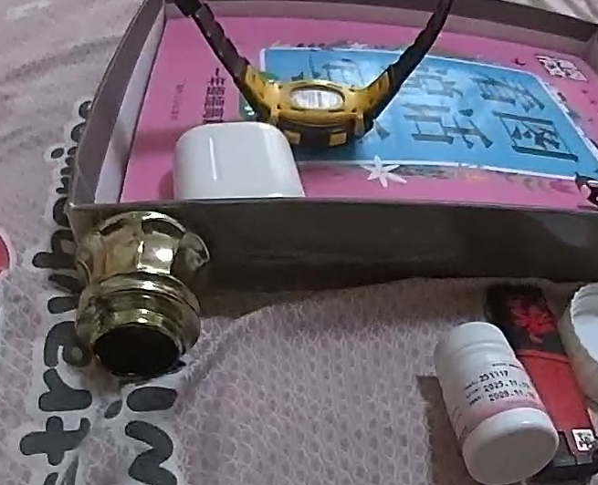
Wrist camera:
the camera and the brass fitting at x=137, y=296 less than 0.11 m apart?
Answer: No
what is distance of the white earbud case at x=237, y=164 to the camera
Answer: 0.192 m
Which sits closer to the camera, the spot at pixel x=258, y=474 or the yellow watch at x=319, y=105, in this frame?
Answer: The spot at pixel x=258, y=474
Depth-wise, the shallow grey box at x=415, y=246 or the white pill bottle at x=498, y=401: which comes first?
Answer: The white pill bottle
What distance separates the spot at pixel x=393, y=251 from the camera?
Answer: 0.186 m
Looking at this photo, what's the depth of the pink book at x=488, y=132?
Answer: 0.263 m
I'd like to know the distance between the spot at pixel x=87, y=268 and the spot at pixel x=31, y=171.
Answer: 0.094 m
